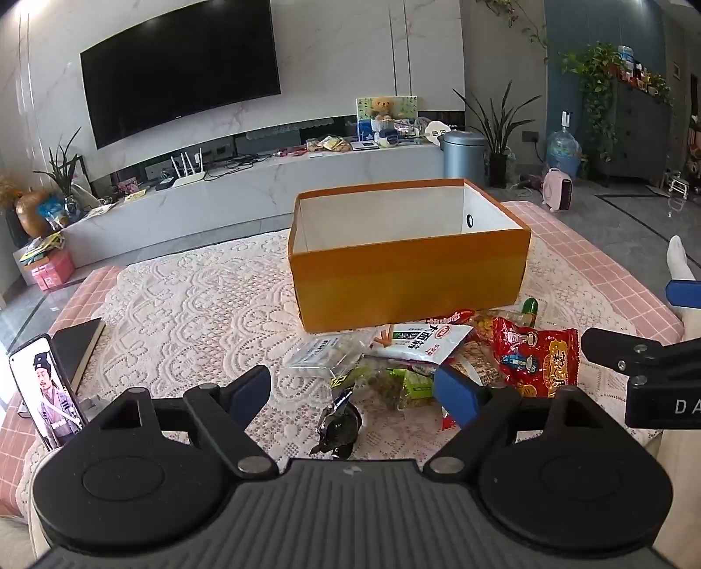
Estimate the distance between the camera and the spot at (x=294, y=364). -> 33.9 cm
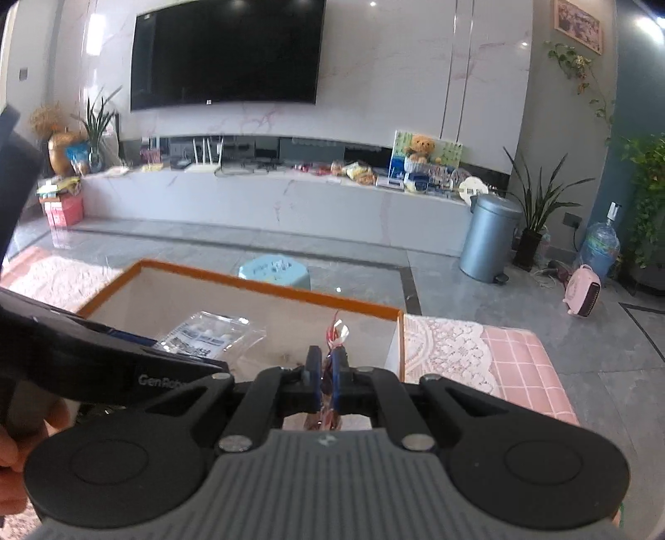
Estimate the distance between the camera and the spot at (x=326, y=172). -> 166.9 cm
